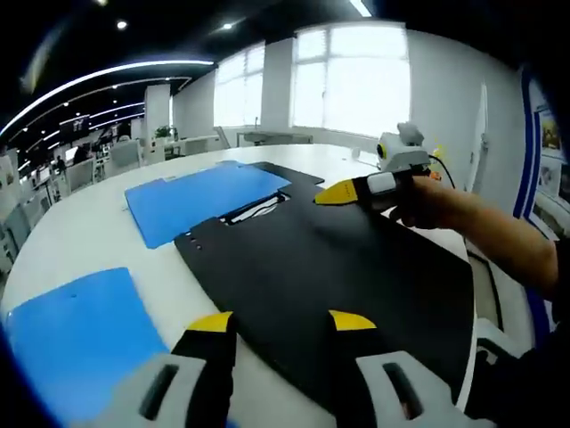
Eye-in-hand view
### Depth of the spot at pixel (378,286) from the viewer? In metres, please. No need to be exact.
0.14

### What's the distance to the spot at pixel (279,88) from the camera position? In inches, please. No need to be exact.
97

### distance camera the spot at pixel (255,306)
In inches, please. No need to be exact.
5

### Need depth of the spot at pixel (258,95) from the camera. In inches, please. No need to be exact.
111

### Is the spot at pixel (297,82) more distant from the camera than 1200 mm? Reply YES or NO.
YES

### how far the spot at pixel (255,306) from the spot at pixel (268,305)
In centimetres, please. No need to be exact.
1

